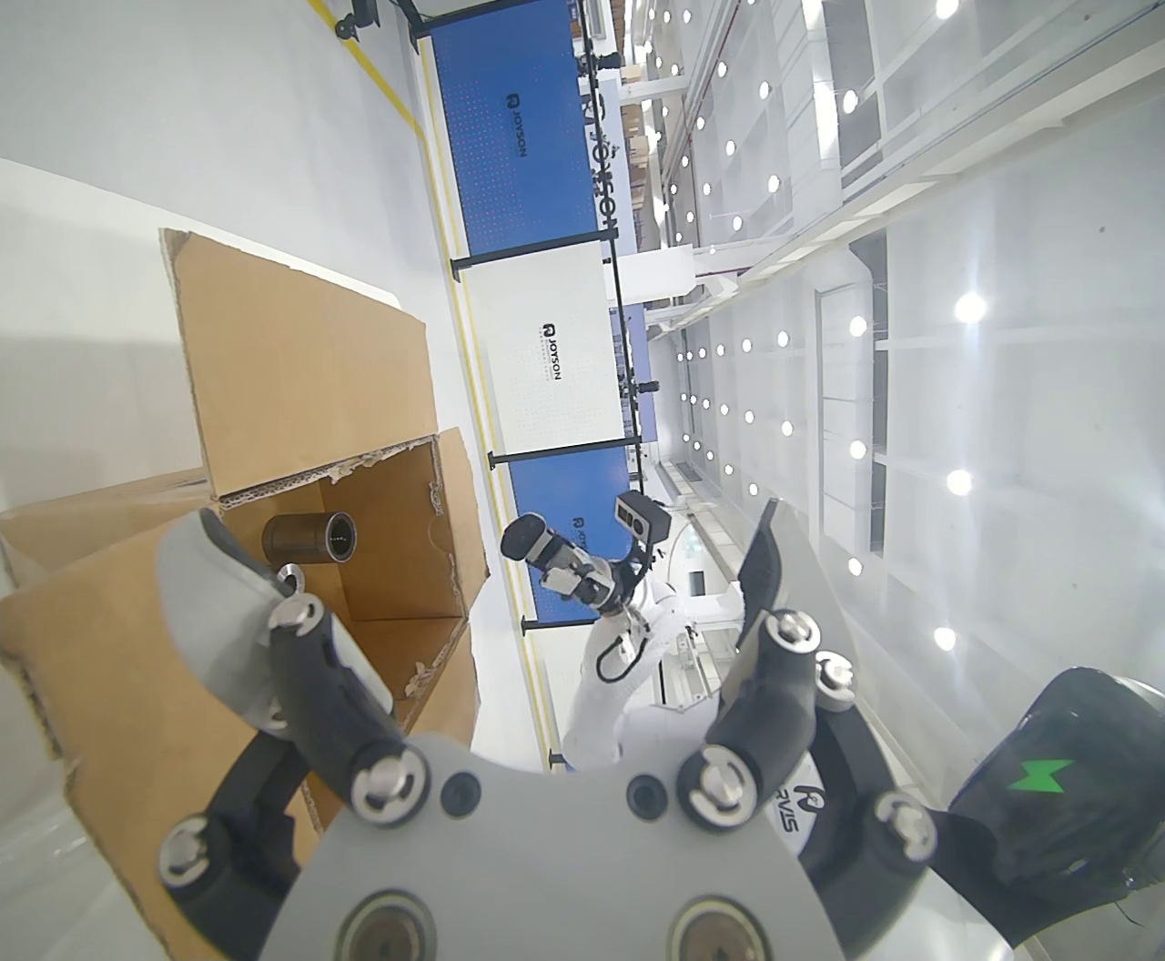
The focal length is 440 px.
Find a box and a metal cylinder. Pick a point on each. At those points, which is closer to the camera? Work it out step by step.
Box: pixel (309, 379), depth ≈ 26.2 cm
Metal cylinder: pixel (293, 539), depth ≈ 40.2 cm
Depths: 26.2 < 40.2
Answer: box
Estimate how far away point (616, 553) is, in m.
3.385
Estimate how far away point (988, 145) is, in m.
2.874
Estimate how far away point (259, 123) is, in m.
1.297
